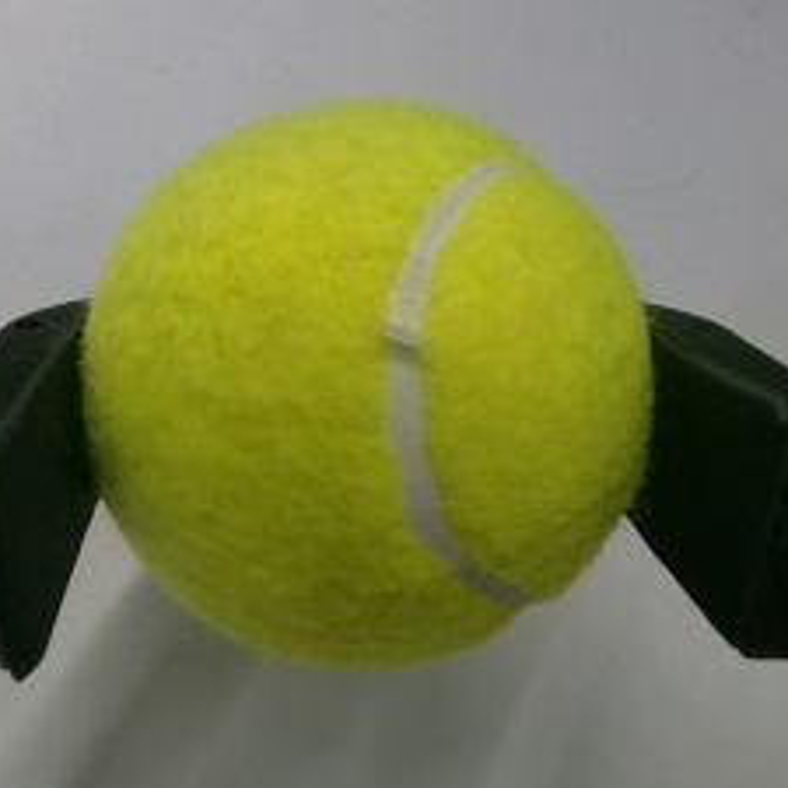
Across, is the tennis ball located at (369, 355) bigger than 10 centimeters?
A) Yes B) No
B
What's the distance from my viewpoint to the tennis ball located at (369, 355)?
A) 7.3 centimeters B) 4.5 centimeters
A
